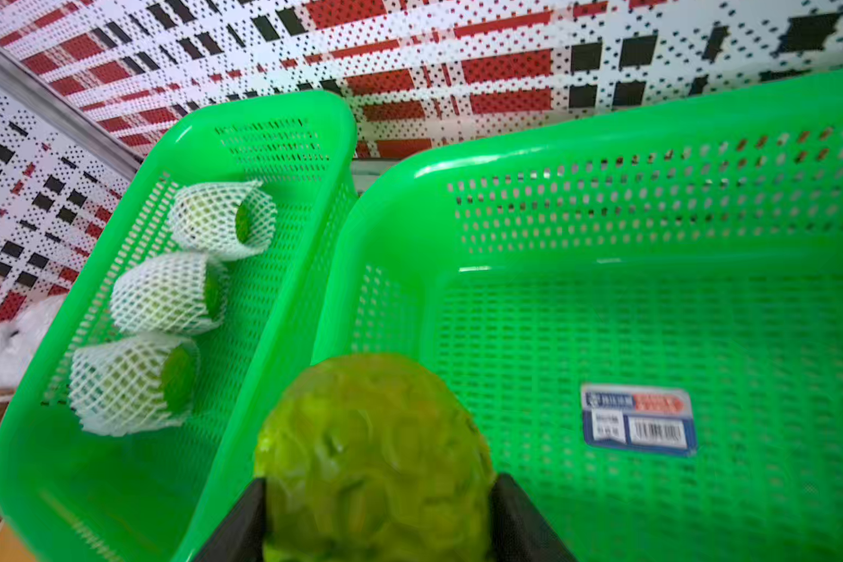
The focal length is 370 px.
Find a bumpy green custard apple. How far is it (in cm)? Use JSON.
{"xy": [371, 460], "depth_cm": 7.9}
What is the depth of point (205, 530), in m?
0.203
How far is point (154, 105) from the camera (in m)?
0.497
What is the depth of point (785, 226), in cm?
20.3
